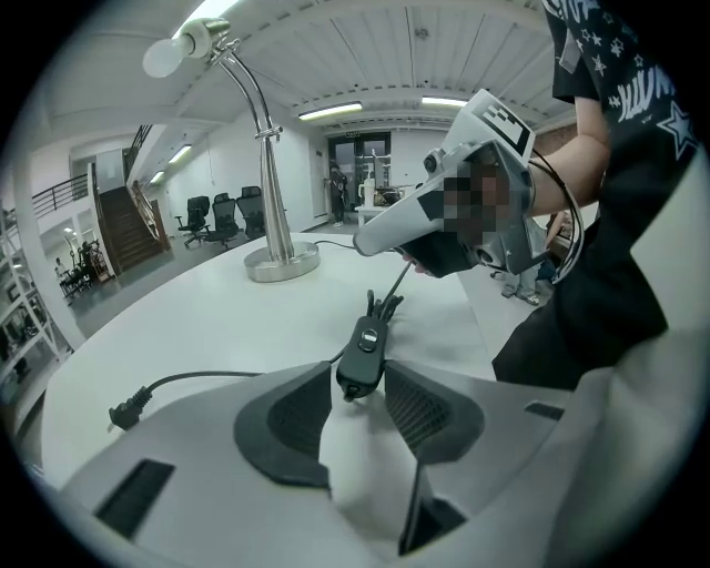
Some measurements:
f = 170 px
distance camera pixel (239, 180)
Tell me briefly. Its depth is about 101.4 inches.
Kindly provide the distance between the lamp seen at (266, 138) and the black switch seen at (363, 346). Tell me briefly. approx 13.0 inches
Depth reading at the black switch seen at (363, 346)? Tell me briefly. The camera is 4.2 inches from the black switch seen at (363, 346).
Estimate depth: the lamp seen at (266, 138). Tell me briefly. The lamp seen at (266, 138) sits about 8.0 inches away.
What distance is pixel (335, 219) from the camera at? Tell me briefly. 165.7 inches from the camera.
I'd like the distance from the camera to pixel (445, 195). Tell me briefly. About 4.0 inches.
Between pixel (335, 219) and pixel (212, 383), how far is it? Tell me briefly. About 176.3 inches.
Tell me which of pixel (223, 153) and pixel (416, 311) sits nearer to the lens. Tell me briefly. The nearer one is pixel (416, 311).
